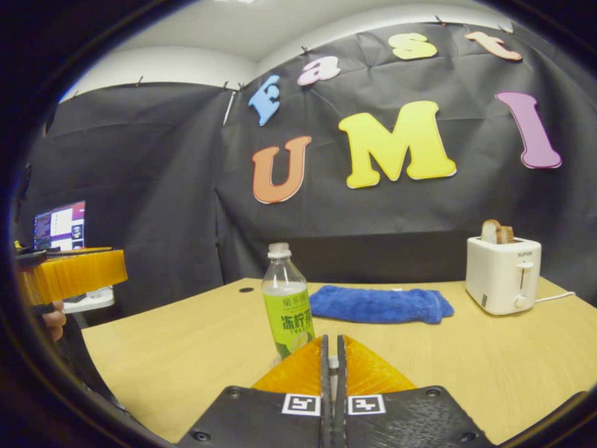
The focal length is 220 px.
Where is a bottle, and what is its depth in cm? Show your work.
Pixel: (283, 283)
Endpoints: (265, 304), (307, 294)
Span in pixels = √((307 - 265)² + (304 - 294)²) = 43 px
Physical span ≈ 5.4 cm
Depth = focal length · physical span / span in pixels = 220 · 5.4 / 43 = 27.6 cm
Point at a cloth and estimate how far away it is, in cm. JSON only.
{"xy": [344, 304], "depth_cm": 55.2}
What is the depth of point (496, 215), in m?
0.50
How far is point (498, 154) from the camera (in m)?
0.44
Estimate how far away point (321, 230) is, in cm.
80.2
